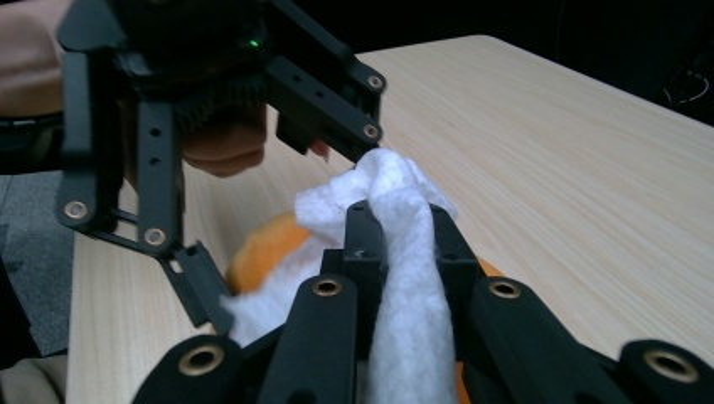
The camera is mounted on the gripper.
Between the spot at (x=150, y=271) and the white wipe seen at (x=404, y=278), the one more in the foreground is the white wipe seen at (x=404, y=278).
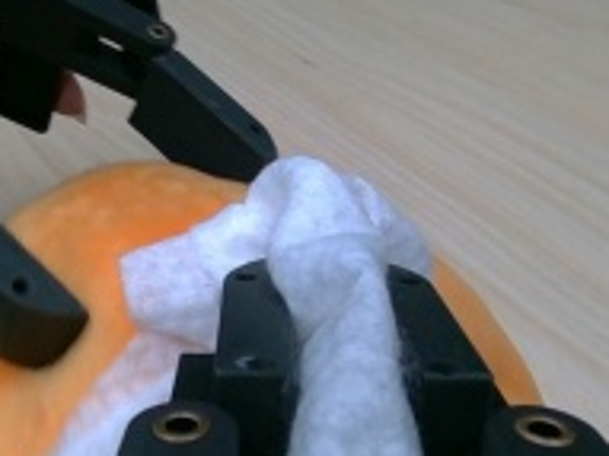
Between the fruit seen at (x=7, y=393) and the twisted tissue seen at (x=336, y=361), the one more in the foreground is the twisted tissue.
